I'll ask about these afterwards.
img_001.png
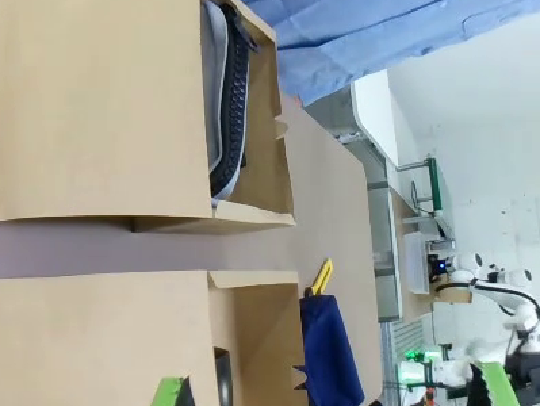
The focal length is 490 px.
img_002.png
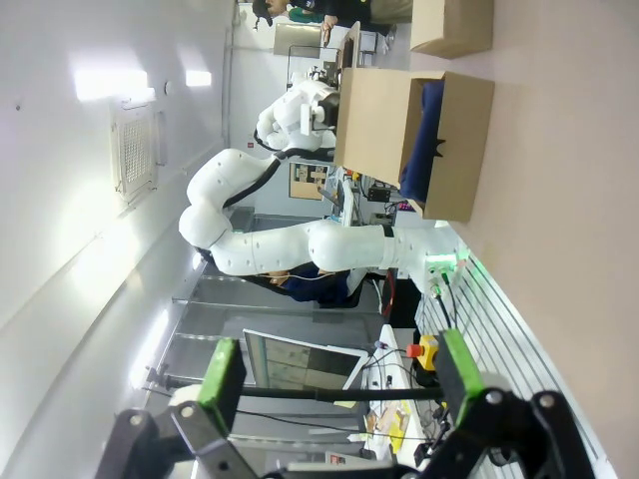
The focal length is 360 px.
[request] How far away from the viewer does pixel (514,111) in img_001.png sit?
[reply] Somewhere near 3.10 meters.
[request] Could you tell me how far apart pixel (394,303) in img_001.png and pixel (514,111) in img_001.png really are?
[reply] It comes to 1.91 meters.
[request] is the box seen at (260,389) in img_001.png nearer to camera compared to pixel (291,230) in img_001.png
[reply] yes
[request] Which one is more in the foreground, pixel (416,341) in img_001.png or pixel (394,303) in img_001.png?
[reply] Pixel (394,303) in img_001.png, I think.
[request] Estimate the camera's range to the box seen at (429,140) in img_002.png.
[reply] Estimated at 0.53 meters.
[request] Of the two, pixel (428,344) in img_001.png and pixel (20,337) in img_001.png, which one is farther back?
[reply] Pixel (428,344) in img_001.png, by depth.
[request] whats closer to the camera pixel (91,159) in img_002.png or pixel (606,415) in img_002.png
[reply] Closer: pixel (606,415) in img_002.png
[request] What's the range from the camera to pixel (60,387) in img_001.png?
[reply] Maybe 0.26 meters.
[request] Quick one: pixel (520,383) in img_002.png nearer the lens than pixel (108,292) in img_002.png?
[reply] yes
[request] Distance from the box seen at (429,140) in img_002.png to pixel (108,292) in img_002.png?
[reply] Just about 2.62 meters.
